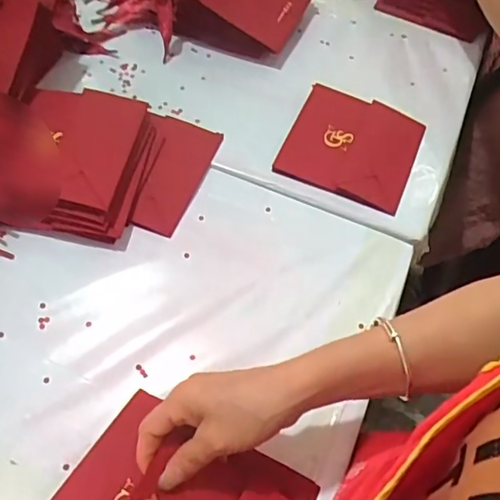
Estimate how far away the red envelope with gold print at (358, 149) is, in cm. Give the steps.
Edge pixels: (293, 123), (412, 168)
True size ~ 14.2 cm
Size in pixels = sqrt((412 - 293)**2 + (168 - 123)**2) = 127 px
Focal length ~ 520 px
Depth = focal length * true size / size in pixels = 520 * 14.2 / 127 = 58.1 cm
